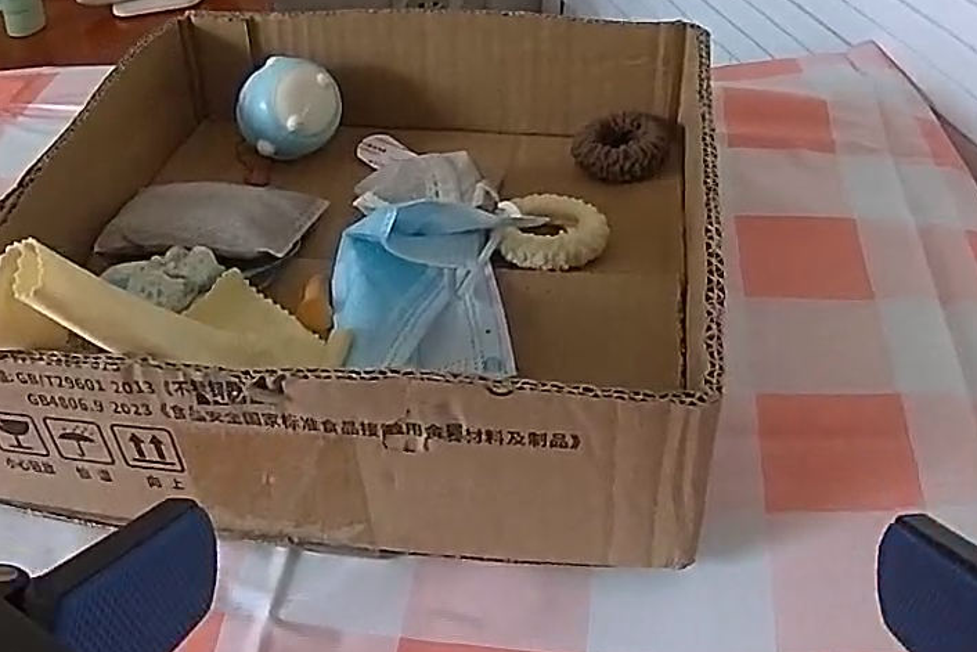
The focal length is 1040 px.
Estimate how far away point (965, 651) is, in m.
0.11
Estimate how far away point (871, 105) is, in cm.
53.4
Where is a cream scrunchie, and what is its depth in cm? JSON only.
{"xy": [557, 231], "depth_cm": 42.4}
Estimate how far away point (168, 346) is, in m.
0.28
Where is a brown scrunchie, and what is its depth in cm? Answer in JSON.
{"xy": [620, 148], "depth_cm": 44.5}
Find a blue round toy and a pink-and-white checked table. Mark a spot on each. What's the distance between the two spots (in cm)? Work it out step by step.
Blue round toy: at (291, 110), depth ≈ 43.3 cm
Pink-and-white checked table: at (861, 324), depth ≈ 39.9 cm
Difference across the image ≈ 25.3 cm
Depth difference = 43.3 - 39.9 = 3.4 cm
Straight-line distance = √(difference across the image² + depth difference²) = √(25.3² + 3.4²) = 25.5 cm
